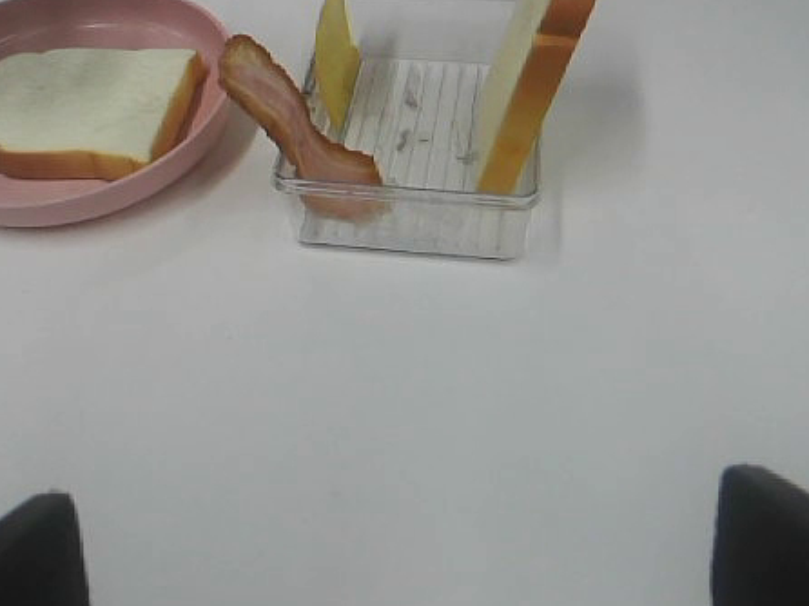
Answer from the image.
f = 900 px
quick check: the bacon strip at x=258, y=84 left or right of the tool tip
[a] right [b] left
[b] left
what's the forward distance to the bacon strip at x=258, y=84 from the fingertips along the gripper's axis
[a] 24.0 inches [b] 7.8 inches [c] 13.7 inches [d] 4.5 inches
[c] 13.7 inches
